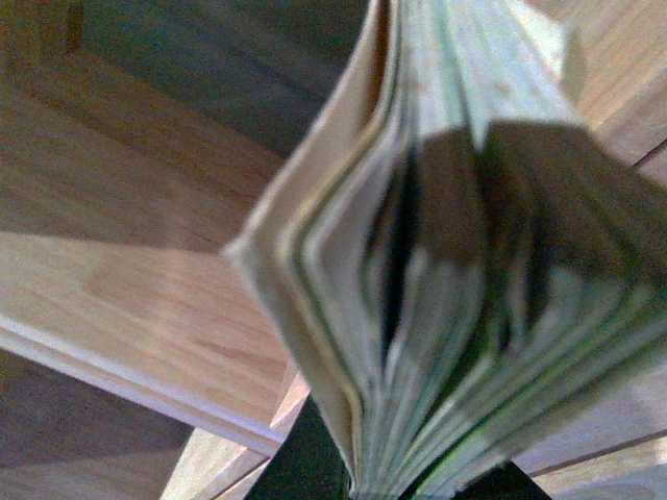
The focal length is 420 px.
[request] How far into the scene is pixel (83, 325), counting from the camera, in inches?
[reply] 10.2in
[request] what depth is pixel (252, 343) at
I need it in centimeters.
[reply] 31.2cm
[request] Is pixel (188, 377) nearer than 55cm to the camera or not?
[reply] Yes
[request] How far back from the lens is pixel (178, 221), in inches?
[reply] 13.7in
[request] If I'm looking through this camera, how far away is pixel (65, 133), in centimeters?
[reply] 35.1cm
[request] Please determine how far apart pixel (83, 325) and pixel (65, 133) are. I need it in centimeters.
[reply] 18.9cm
